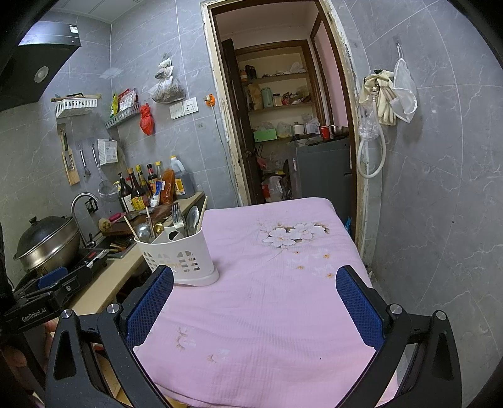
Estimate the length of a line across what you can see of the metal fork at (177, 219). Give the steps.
Actual span ≈ 7.4 cm
Opposite edges: (174, 202), (181, 234)
Span in the image = √((181 - 174)² + (234 - 202)²) = 33 px
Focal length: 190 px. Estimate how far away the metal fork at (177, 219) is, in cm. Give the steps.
Distance = focal length × actual span / span in the image = 190 × 7.4 / 33 = 42.6 cm
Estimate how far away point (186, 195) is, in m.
1.037
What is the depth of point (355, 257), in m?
0.389
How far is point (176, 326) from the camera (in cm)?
28.8
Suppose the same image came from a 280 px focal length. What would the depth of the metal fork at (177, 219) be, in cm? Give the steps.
Distance = focal length × actual span / span in the image = 280 × 7.4 / 33 = 62.8 cm
